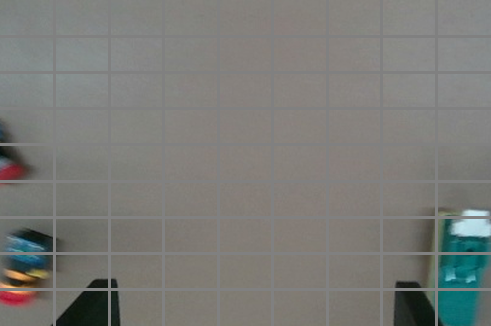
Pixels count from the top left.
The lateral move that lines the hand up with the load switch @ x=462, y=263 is 0.192 metres to the right.
